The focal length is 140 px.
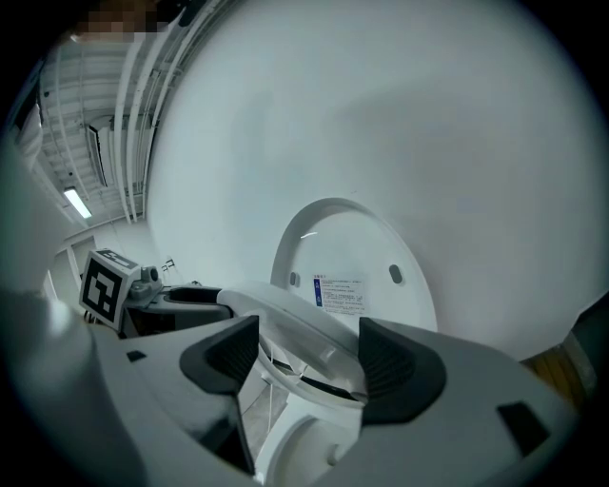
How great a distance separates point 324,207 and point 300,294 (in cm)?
25.0

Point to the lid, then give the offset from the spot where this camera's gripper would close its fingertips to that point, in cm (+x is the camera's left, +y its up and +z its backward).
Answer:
(352,247), offset (-11.2, 5.4, -20.6)

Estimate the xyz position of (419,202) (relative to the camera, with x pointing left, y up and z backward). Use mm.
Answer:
(-244, 99, -256)

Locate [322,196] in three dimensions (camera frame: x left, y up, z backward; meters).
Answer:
(-0.043, 0.135, -0.362)

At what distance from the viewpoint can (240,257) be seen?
2.098 feet

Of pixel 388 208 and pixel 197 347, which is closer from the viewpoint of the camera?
pixel 197 347

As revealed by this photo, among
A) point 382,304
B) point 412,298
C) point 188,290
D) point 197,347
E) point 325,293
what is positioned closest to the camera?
point 197,347

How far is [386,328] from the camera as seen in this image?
2.58 inches

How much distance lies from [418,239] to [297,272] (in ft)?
1.044

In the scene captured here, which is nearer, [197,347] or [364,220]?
[197,347]

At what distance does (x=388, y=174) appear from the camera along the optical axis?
269 millimetres

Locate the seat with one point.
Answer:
(294, 328)

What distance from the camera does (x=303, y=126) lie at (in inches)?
12.63

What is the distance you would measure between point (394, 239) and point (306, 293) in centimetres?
26.5

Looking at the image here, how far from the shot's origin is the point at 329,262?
0.349 meters

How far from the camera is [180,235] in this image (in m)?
1.088

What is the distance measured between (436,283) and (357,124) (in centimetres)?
42.9

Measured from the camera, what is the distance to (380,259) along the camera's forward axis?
0.912 ft

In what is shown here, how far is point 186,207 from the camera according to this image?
2.774 feet
